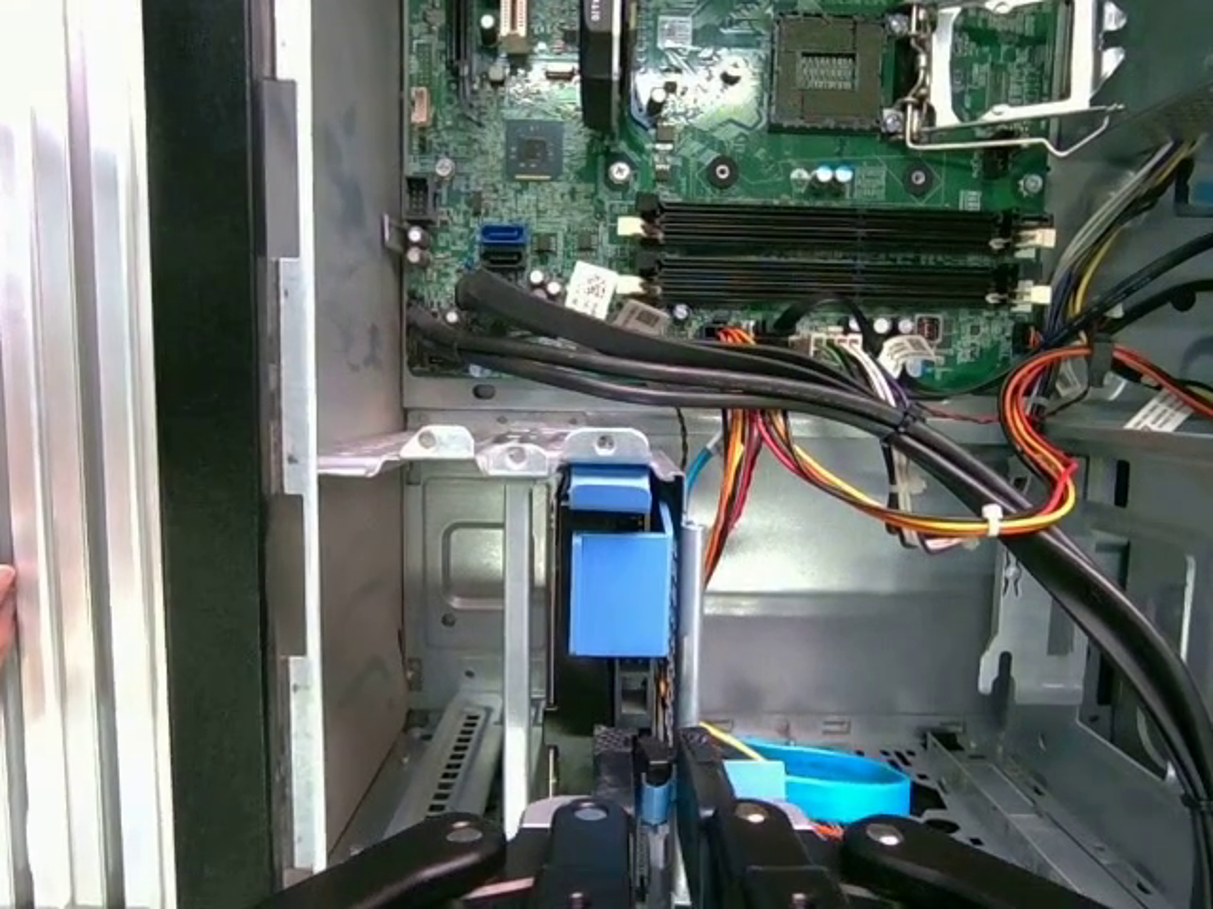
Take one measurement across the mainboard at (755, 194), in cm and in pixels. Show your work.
Real size ≈ 24.2 cm
Opposite edges: (406, 194), (1045, 194)
Apparent size = 1045 - 406 = 639 px
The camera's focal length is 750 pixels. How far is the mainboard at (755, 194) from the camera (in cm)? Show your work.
Distance = focal length * real size / apparent size = 750 * 24.2 / 639 = 28.4 cm
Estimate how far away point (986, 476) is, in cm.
22.1
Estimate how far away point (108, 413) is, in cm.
31.0
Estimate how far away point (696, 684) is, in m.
0.168
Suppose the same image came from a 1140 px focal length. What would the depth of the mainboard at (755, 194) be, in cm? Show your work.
Distance = focal length * real size / apparent size = 1140 * 24.2 / 639 = 43.2 cm
